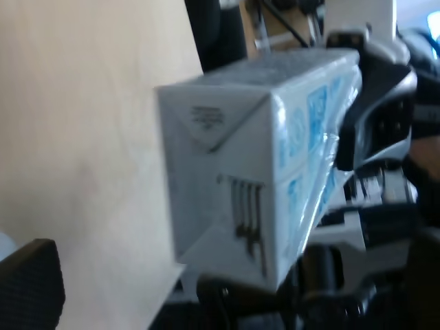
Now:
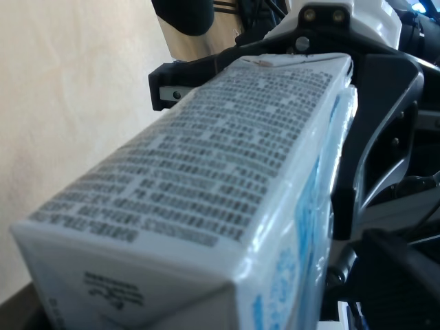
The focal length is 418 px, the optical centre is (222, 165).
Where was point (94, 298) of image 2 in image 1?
on the gripper
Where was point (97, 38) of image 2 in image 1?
[150, 73]
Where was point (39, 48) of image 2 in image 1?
[104, 76]
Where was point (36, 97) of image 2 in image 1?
[99, 117]
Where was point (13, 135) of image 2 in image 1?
[78, 146]
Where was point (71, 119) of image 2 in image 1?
[124, 139]
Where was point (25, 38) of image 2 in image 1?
[95, 67]
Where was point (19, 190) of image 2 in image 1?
[79, 193]
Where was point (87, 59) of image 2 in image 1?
[140, 90]
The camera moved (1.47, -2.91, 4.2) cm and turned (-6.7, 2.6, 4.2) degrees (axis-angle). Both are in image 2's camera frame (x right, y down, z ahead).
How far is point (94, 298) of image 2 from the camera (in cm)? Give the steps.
In image 1: it moves with the camera, so can't triangulate
Depth ≈ 6.9 cm
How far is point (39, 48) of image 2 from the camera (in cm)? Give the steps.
In image 1: (104, 76)
Lens distortion: small
Without the rotation = (104, 76) rotated by (6.7, -2.6, -4.2) degrees = (71, 32)
Parallax in x = 71 - 39 = 32 px
Pixels from centre = 71 - 222 = -151 px
Depth = (focal length * move right - pixels from centre * move ahead) / parallax = (418 * 1.47 - (-151) * 4.2) / 32 = (614.46 - (-634.2)) / 32 = 1248.66 / 32 = 39.0 cm
